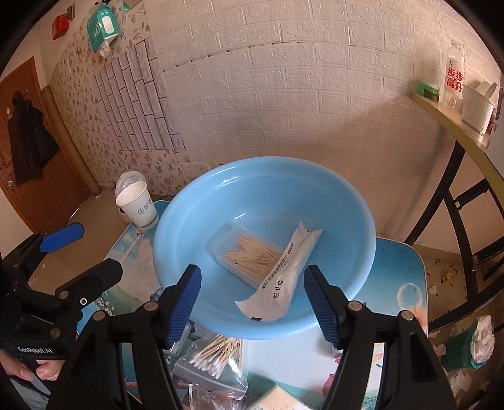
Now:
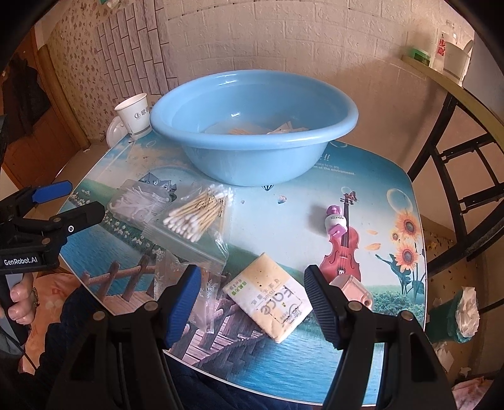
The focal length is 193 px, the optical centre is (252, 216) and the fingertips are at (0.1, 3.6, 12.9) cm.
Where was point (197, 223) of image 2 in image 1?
[218, 364]
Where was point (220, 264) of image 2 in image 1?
[241, 392]
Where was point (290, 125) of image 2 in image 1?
[302, 229]
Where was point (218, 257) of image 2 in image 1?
[238, 388]
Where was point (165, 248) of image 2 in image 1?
[194, 382]
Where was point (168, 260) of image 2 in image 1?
[199, 393]
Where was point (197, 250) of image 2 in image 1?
[221, 384]
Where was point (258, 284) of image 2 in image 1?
[272, 408]
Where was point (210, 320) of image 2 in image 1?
out of view
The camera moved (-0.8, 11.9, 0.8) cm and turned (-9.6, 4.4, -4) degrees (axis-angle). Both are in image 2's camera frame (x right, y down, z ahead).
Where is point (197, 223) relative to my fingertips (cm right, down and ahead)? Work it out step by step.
Same point in image 1: (218, 364)
Lens distortion: too large to triangulate
Depth by eye: about 17.0 cm
Right of the camera: about -5.0 cm
Down from the camera: about 0.6 cm
Offset = (right, down, depth) - fingertips = (-5.0, 0.6, 17.0) - (0.1, 3.6, 12.9) = (-5.1, -3.0, 4.1) cm
Would closing now pinch that exact spot? no
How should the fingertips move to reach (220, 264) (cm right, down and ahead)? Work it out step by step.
Same point in image 1: (241, 392)
Lens distortion: too large to triangulate
Depth by eye: about 16.3 cm
Right of the camera = (x - centre x) * depth / focal length = (220 - 252) * 16.3 / 193 = -2.7 cm
Down from the camera = (y - centre y) * depth / focal length = (264 - 216) * 16.3 / 193 = 4.1 cm
Offset = (right, down, depth) - fingertips = (-2.7, 4.1, 16.3) - (0.1, 3.6, 12.9) = (-2.8, 0.5, 3.4) cm
Would closing now pinch that exact spot? no
